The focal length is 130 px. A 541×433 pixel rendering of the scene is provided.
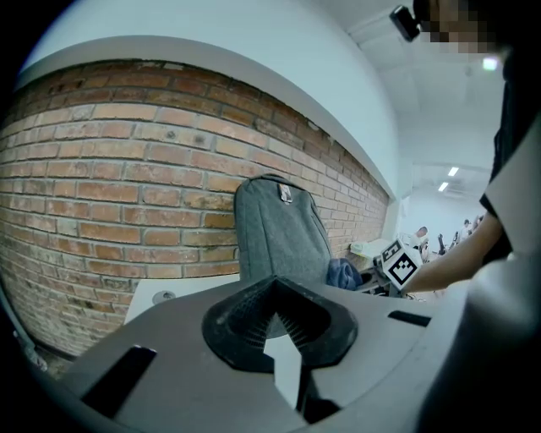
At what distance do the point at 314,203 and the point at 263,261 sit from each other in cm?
30.3

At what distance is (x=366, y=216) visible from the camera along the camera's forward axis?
108.5cm

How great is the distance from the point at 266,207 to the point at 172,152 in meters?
0.310

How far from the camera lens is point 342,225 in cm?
82.6

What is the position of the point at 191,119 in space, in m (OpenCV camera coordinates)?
(-0.239, -0.280, 0.285)

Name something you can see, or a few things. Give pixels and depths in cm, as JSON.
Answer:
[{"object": "backpack", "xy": [279, 237], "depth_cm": 27.9}]

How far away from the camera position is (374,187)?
43.67 inches

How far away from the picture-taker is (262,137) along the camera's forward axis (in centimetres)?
41.6

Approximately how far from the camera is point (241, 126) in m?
0.368

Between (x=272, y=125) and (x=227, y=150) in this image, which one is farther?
(x=272, y=125)

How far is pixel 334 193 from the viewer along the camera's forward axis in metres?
0.705

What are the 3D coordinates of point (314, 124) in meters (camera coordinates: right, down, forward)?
(0.202, -0.441, 0.530)

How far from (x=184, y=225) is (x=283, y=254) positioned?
0.299m

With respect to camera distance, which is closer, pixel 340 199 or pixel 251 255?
pixel 251 255

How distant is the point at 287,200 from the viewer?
39.6 centimetres

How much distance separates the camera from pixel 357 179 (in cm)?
86.2

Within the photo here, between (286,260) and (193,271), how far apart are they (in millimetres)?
327

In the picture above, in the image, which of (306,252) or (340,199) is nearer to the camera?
(306,252)
